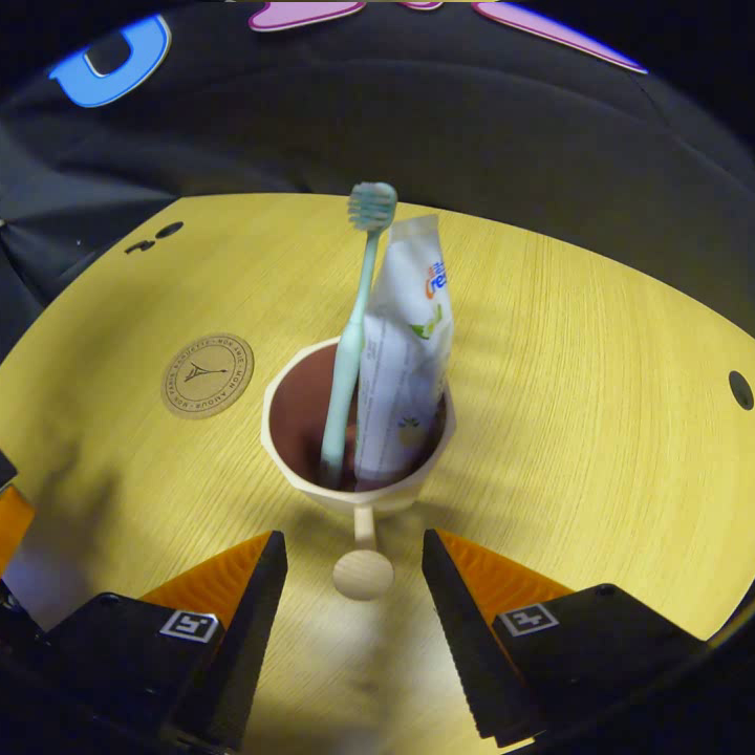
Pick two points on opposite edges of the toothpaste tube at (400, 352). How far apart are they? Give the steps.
Real size: about 3.1 cm
Endpoints: (364, 350), (449, 357)
Size in pixels = sqrt((449 - 364)^2 + (357 - 350)^2) = 85 px
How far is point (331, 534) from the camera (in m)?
0.187
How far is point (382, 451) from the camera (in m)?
0.140
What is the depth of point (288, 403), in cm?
14.8
